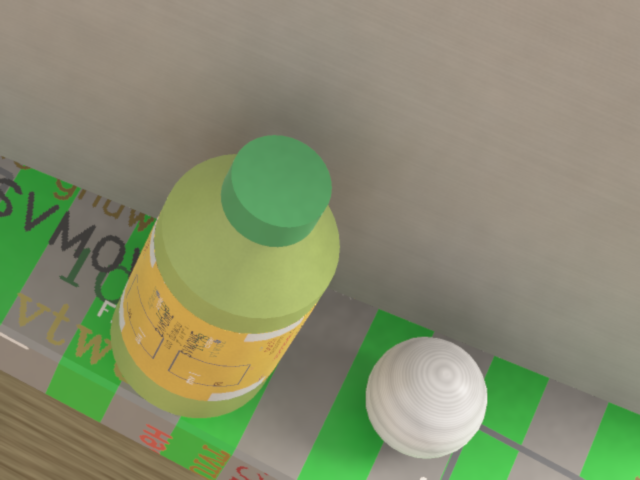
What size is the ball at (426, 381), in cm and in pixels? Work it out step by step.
Real size: about 3.9 cm
Opposite edges: (426, 337), (426, 458)
Size in the image = 458 - 337 = 121 px
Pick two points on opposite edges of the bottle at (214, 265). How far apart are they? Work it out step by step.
Real size: about 5.4 cm
Opposite edges: (152, 230), (306, 318)
Size in the image = sqrt((306 - 152)^2 + (318 - 230)^2) = 177 px
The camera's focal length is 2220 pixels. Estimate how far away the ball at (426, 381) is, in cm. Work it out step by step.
Distance from the camera = focal length * real size / size in the image = 2220 * 3.9 / 121 = 71.6 cm
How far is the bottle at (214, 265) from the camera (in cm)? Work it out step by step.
Distance from the camera = focal length * real size / size in the image = 2220 * 5.4 / 177 = 67.7 cm
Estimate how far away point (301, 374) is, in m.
0.744
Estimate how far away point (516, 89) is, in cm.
63.6
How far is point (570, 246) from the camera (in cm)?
69.7
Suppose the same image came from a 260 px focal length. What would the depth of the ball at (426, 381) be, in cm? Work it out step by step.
Distance from the camera = focal length * real size / size in the image = 260 * 3.9 / 121 = 8.4 cm
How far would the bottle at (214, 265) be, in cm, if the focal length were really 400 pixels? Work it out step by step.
Distance from the camera = focal length * real size / size in the image = 400 * 5.4 / 177 = 12.2 cm
